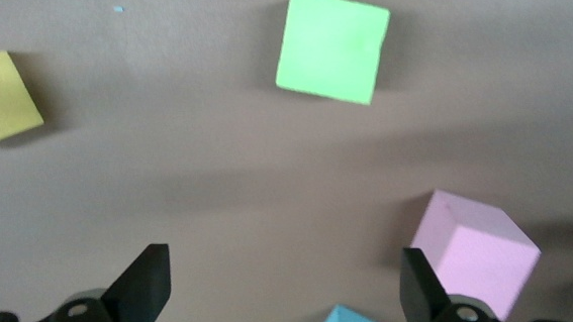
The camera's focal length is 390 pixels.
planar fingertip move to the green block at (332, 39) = right 2.4 cm, up 10.4 cm
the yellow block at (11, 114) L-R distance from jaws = left 21.9 cm
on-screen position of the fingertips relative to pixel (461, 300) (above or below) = above
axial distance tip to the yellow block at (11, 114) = 13.8 cm
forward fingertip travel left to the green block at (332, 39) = 8.4 cm
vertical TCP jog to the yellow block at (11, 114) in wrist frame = up 5.4 cm
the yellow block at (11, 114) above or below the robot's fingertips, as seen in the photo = above
